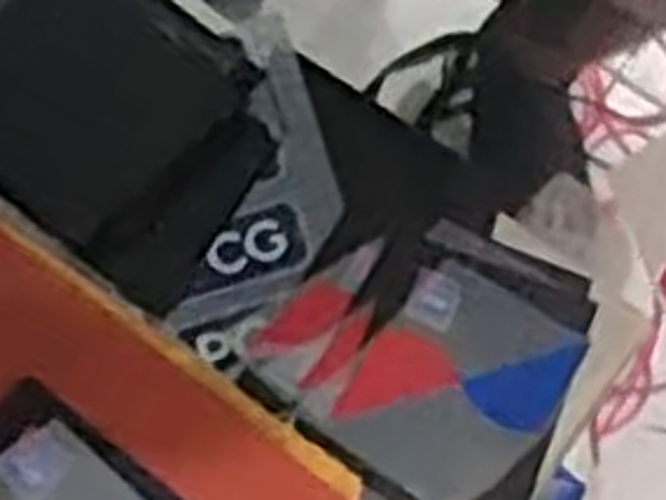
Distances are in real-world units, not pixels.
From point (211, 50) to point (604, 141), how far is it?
65.5 centimetres

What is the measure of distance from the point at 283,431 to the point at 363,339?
14.0cm

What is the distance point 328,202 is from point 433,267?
2.12 inches

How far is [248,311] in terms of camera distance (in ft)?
2.317

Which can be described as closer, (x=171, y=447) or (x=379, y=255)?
(x=171, y=447)

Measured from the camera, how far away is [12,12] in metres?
0.719

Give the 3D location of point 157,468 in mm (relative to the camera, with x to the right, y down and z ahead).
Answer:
(-58, 72, 554)

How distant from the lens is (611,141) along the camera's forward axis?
132.2 centimetres

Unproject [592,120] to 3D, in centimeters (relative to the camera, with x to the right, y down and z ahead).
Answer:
(20.9, -10.4, 132.1)

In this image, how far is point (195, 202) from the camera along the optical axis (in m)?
0.715

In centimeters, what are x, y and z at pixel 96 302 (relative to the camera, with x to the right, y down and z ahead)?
(-8.1, 1.8, 57.2)

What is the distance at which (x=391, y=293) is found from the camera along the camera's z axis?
70.6cm

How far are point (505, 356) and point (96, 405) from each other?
0.201 metres

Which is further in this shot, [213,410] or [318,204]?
[318,204]

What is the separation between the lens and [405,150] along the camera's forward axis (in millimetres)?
1202

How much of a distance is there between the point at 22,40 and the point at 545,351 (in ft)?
0.858

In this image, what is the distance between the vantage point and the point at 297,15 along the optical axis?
1290 mm

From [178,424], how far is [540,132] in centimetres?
72.3

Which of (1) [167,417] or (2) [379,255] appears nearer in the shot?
(1) [167,417]

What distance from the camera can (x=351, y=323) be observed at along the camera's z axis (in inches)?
27.74

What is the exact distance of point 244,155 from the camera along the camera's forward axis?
719 millimetres
